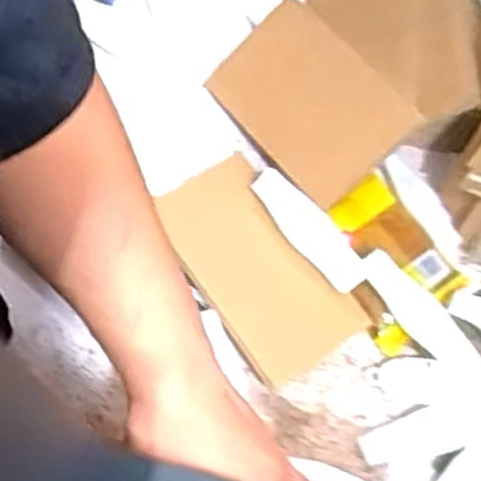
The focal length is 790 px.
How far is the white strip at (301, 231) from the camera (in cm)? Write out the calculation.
Endpoints: (256, 177), (361, 283)
True span ≈ 9.5 cm
Span in the image = √((361 - 256)² + (283 - 177)²) = 149 px
Depth = focal length · true span / span in the image = 790 · 9.5 / 149 = 50.4 cm
